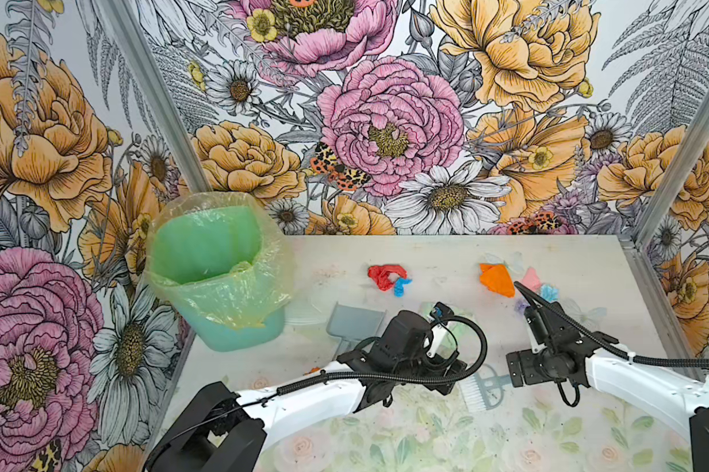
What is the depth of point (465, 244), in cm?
123.0
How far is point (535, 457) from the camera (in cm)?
85.9
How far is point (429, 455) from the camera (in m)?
0.859
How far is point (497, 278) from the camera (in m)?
1.125
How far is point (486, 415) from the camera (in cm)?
91.1
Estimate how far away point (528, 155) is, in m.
1.076
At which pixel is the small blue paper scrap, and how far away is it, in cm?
(398, 289), 110.9 cm
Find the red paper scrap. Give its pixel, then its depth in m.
(379, 273), 1.096 m
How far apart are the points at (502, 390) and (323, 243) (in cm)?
63.9
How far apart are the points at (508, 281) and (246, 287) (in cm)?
64.6
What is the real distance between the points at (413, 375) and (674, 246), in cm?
82.5
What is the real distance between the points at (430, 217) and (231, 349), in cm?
61.0
